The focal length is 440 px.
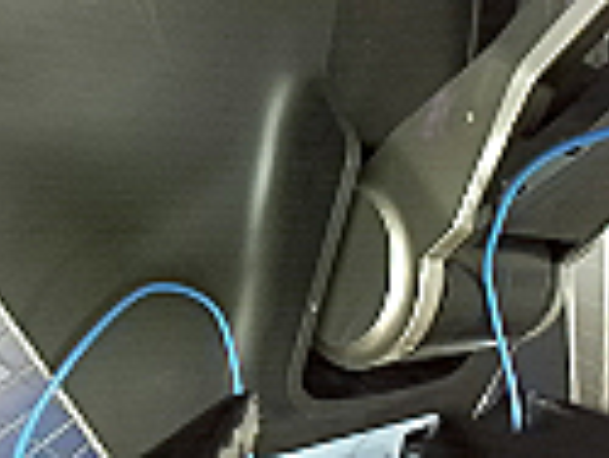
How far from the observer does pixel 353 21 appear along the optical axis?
330 mm

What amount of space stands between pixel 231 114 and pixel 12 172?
11.3 cm

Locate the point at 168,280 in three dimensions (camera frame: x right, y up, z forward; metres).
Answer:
(-0.077, -0.029, 0.246)

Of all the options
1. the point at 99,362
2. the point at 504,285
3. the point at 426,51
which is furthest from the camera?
the point at 426,51

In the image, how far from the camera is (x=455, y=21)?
0.401 m

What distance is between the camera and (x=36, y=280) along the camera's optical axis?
0.682 ft

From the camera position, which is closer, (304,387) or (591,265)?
(304,387)

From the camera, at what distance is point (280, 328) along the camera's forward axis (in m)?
0.275

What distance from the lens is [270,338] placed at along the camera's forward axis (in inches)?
10.94

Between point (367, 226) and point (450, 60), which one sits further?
point (450, 60)

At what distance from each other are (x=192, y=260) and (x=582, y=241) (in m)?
0.250

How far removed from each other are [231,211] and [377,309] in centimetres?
10.2

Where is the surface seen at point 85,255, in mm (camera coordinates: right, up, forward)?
(-110, -14, 220)

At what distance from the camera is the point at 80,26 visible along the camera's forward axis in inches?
8.06

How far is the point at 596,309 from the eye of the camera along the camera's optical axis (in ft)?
4.172

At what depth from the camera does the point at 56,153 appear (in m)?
0.207

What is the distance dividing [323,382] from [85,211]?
0.197 meters

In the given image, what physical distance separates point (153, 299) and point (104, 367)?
0.043 metres

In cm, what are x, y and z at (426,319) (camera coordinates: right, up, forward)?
(6.6, -4.9, 23.4)

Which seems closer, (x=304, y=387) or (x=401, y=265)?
(x=401, y=265)

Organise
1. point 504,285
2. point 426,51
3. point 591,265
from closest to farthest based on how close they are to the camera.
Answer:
point 504,285 → point 426,51 → point 591,265

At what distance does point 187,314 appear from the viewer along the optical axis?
9.94 inches

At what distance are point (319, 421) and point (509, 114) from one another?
25.0 centimetres
